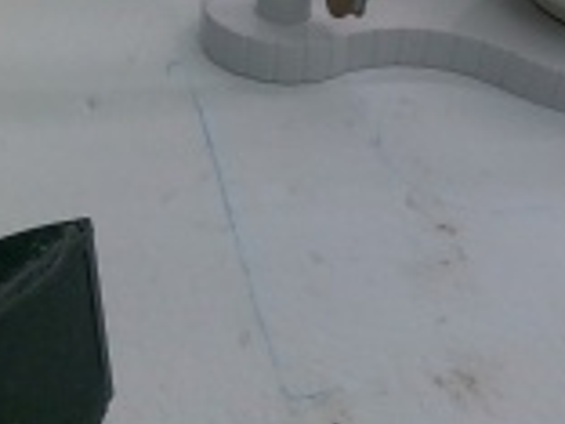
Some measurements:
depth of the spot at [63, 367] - 3.3 inches
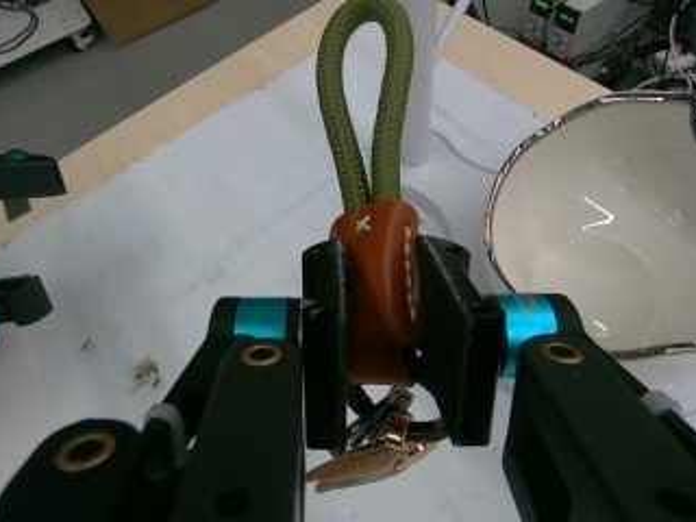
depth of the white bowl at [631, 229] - 10.3 inches
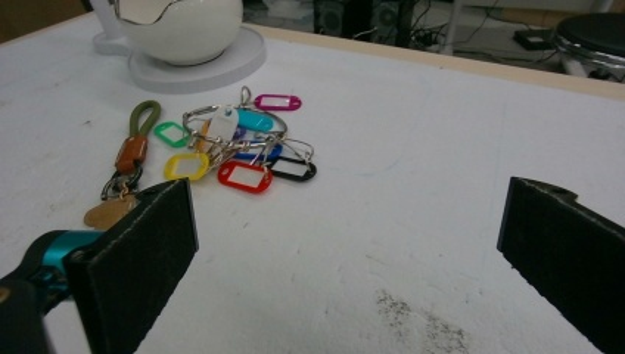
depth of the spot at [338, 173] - 9.9 inches
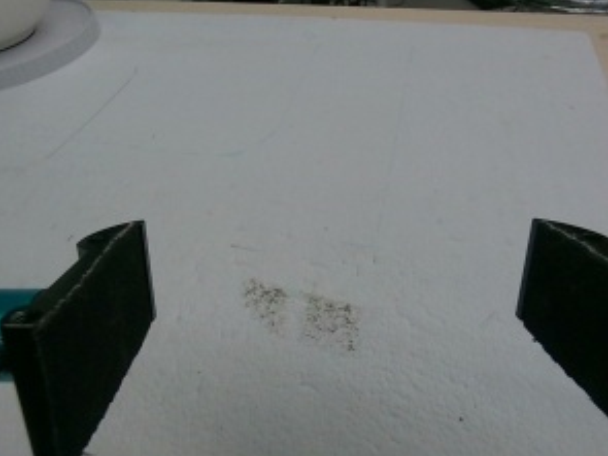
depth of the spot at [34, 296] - 2.8 inches
